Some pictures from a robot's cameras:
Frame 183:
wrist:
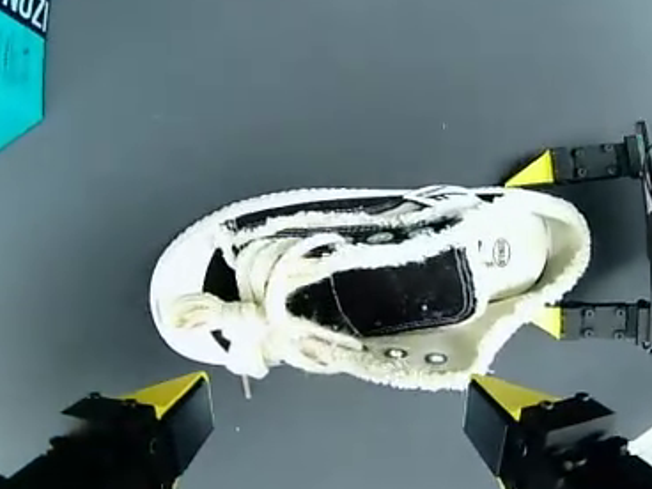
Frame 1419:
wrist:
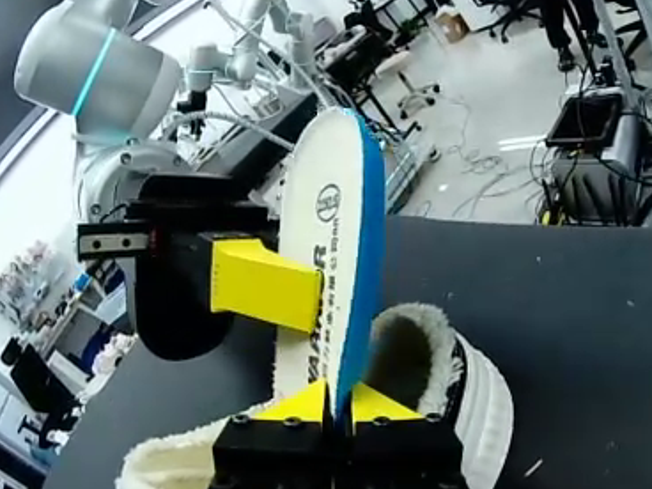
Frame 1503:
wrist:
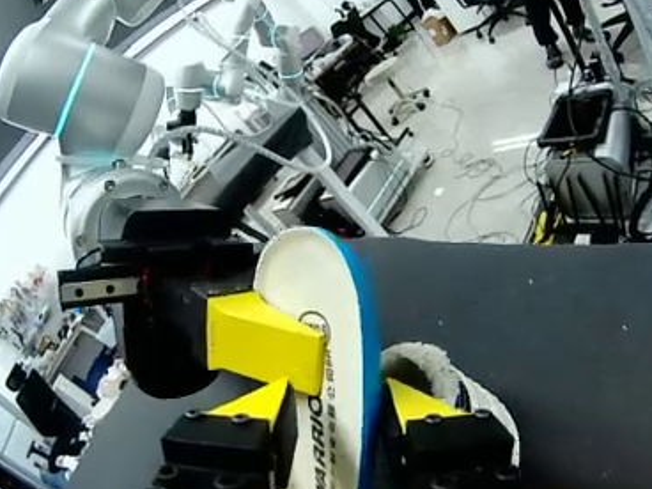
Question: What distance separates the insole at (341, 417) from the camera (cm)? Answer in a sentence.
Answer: The insole at (341, 417) sits about 10.3 centimetres away.

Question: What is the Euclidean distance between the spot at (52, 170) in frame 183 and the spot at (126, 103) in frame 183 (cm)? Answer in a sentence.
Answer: The distance is about 8.8 centimetres.

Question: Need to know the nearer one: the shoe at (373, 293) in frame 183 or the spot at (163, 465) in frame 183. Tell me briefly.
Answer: Closer: the spot at (163, 465) in frame 183

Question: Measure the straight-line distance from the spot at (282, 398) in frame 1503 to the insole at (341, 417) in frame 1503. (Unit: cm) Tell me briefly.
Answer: 2.0 centimetres

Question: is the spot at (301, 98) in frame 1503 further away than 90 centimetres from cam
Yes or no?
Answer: Yes

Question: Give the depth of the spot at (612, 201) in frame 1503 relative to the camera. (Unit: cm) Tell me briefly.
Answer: About 77.0 centimetres.

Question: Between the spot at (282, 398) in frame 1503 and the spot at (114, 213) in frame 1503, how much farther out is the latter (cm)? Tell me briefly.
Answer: Roughly 12.0 centimetres farther from the camera.

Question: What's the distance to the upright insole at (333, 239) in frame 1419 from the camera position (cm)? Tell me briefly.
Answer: Somewhere near 10.8 centimetres.

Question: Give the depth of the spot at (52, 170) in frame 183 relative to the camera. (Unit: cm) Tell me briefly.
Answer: Roughly 24.4 centimetres.

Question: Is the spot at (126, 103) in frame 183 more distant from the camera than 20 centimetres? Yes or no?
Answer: Yes

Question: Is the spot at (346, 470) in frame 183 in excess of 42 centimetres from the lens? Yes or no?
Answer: No

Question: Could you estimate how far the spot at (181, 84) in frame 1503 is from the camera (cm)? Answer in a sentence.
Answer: Its depth is about 120.7 centimetres.

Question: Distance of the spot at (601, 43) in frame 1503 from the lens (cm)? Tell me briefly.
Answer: Around 66.5 centimetres.

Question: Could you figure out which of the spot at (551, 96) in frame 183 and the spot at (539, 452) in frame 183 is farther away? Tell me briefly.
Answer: Farther: the spot at (551, 96) in frame 183

